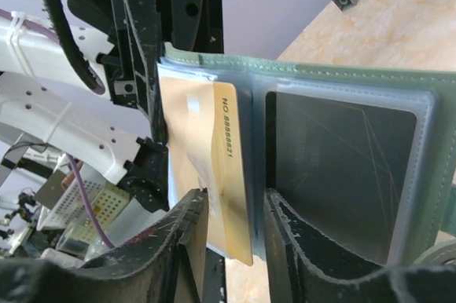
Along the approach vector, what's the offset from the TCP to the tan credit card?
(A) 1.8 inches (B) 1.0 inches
B

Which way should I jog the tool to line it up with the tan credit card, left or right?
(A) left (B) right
A

